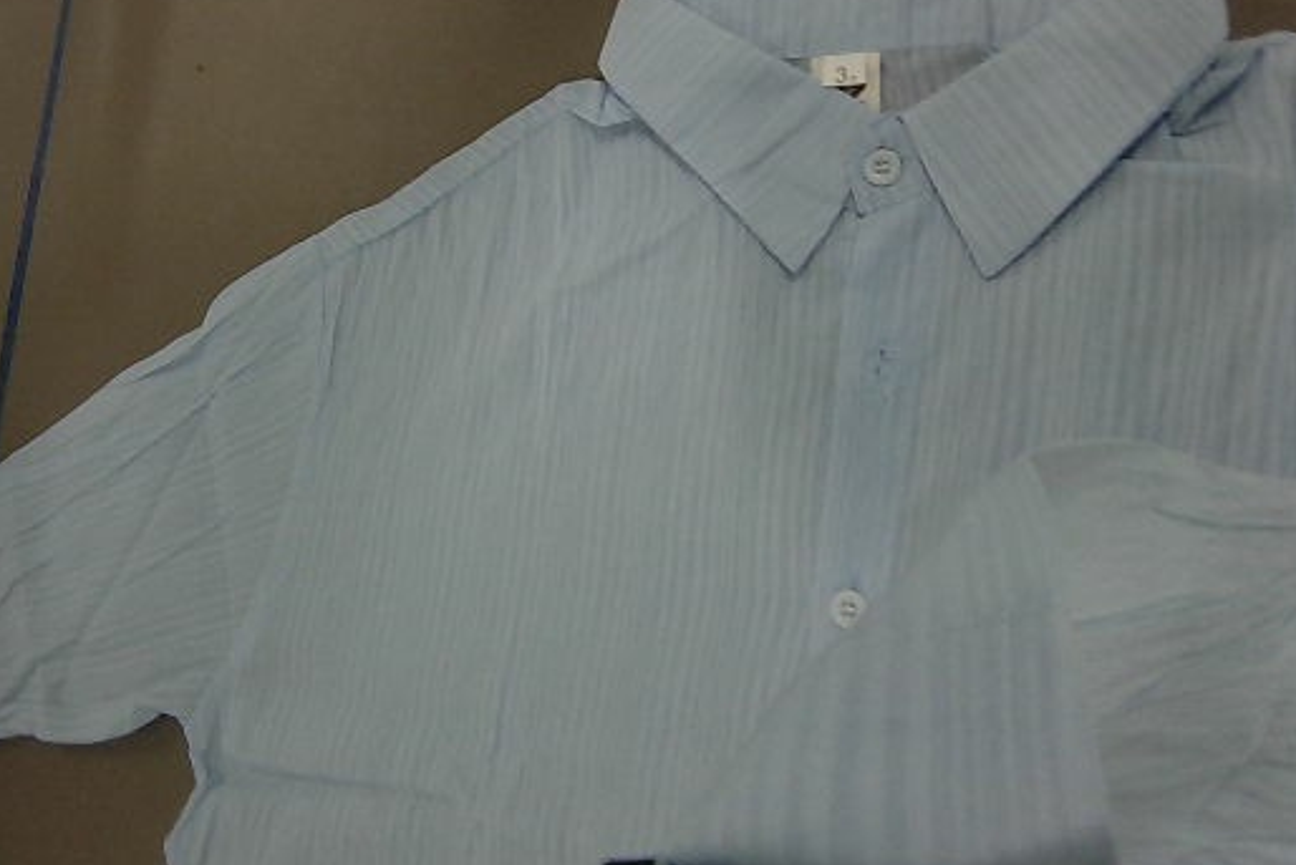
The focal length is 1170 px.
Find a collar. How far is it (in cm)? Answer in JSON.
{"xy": [1103, 21], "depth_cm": 36.7}
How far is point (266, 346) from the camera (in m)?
0.536
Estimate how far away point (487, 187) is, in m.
0.488
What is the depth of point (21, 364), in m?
0.625
